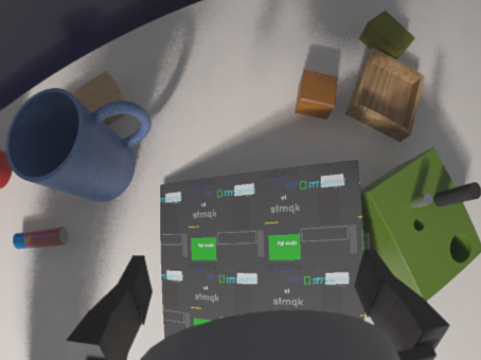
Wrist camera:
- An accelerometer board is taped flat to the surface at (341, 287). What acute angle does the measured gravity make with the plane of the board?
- 66°
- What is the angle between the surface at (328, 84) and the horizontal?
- 0°
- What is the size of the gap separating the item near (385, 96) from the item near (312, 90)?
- 1.9 cm
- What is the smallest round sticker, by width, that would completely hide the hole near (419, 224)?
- 1.0 cm
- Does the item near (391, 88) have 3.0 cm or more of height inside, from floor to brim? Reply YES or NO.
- NO
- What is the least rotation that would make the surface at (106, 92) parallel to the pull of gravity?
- 90°
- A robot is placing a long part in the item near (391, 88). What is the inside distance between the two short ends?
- 7.0 cm
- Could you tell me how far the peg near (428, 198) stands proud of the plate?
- 2.1 cm
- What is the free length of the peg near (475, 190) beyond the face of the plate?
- 4.8 cm
